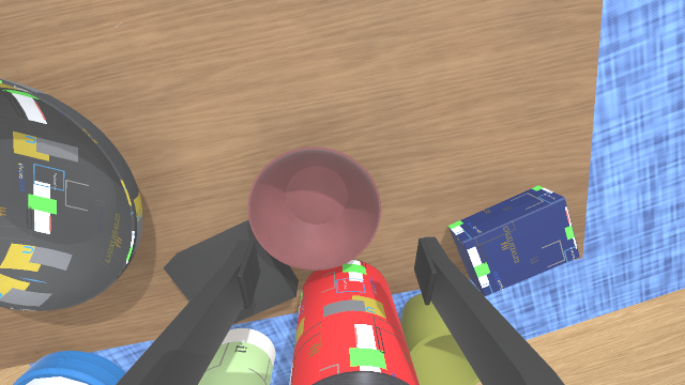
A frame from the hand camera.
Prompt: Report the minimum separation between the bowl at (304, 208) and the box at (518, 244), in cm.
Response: 6.4

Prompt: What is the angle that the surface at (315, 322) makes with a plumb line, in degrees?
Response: 0

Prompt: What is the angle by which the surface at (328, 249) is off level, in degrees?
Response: 60

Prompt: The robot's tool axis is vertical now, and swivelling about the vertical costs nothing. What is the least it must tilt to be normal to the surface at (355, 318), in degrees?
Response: 90

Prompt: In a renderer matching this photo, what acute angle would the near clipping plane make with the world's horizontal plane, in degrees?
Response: 19

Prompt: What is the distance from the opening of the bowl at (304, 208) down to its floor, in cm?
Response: 3.2

